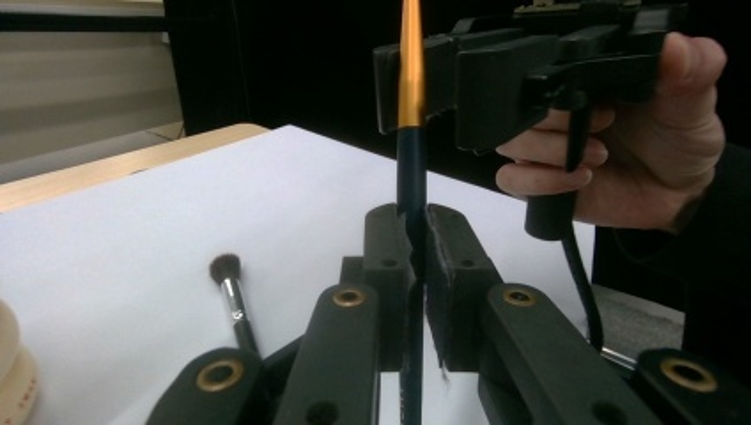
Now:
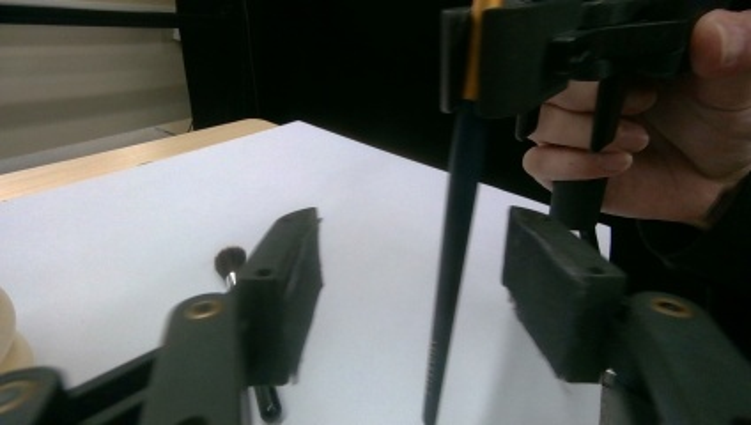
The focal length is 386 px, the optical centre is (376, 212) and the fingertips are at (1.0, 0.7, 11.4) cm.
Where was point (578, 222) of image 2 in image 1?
[551, 232]
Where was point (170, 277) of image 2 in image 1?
[167, 285]
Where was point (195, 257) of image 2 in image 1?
[190, 265]
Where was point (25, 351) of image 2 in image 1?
[29, 362]
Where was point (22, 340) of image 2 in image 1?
[25, 352]
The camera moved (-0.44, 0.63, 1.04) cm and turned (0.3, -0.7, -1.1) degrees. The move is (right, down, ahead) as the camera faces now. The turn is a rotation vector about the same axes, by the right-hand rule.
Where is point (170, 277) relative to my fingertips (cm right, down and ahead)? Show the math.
Same point in image 1: (167, 285)
Lens distortion: small
Without the rotation = (167, 285) rotated by (-0.3, 0.7, 1.1) degrees = (171, 283)
Parallax in y = 283 - 277 = 6 px, too small to triangulate
Depth: about 29.3 cm
Right of the camera = (x - centre x) * depth / focal length = (170 - 376) * 29.3 / 386 = -15.6 cm
Down from the camera = (y - centre y) * depth / focal length = (277 - 212) * 29.3 / 386 = 4.9 cm
Offset = (right, down, depth) - fingertips = (-15.6, 4.9, 29.3) - (1.0, 0.7, 11.4) = (-16.6, 4.2, 17.9) cm
Between the fingers? no
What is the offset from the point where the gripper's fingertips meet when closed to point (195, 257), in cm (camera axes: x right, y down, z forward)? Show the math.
Same point in image 1: (190, 265)
Lens distortion: small
Without the rotation = (190, 265) rotated by (-0.3, 0.7, 1.1) degrees = (195, 263)
Parallax in y = 263 - 257 = 6 px, too small to triangulate
Depth: about 31.7 cm
Right of the camera = (x - centre x) * depth / focal length = (195 - 376) * 31.7 / 386 = -14.9 cm
Down from the camera = (y - centre y) * depth / focal length = (257 - 212) * 31.7 / 386 = 3.7 cm
Offset = (right, down, depth) - fingertips = (-14.9, 3.7, 31.7) - (1.0, 0.7, 11.4) = (-15.9, 3.0, 20.3) cm
Between the fingers? no
